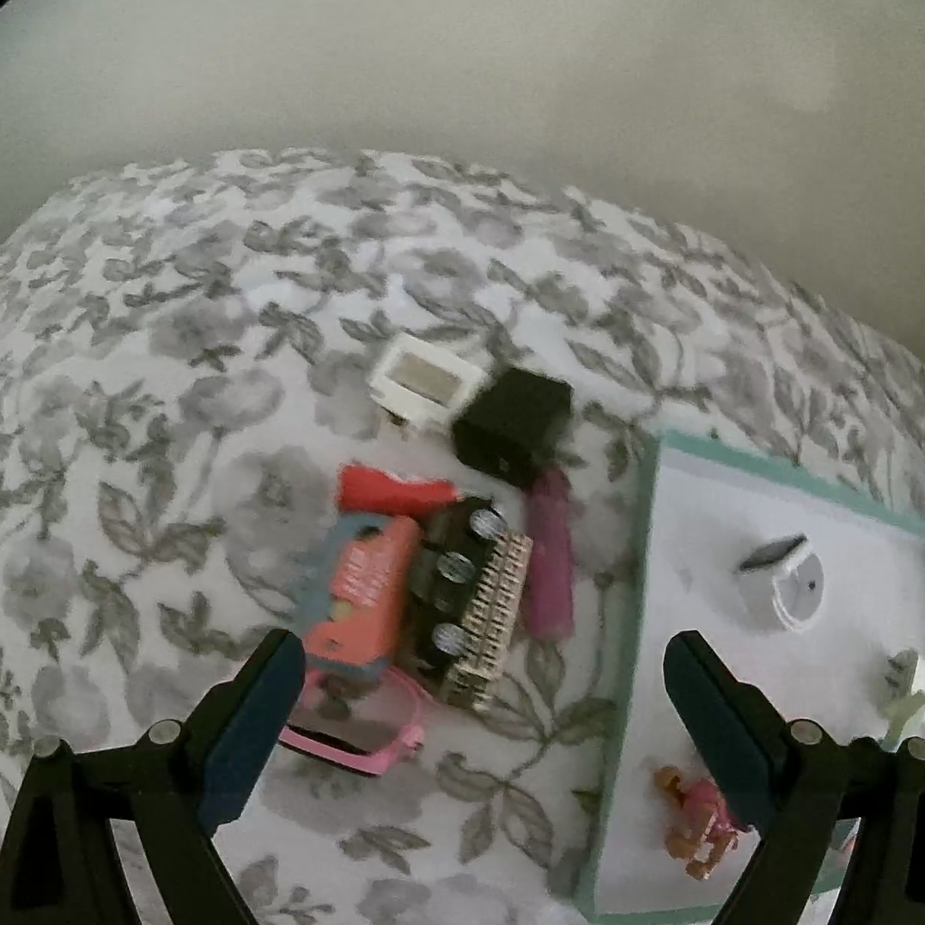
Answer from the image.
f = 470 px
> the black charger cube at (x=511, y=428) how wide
4.5 cm
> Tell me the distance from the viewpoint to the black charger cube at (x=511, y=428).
20.9 cm
